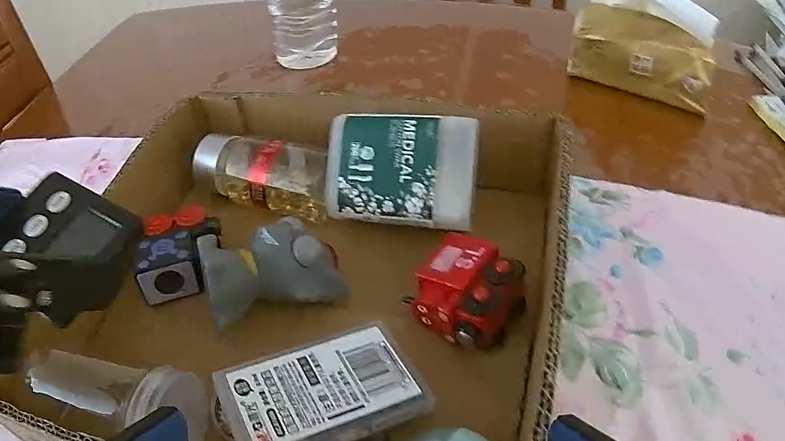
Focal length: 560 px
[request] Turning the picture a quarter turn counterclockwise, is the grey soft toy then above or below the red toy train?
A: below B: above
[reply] A
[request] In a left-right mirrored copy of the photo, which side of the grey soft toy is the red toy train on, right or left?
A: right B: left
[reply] B
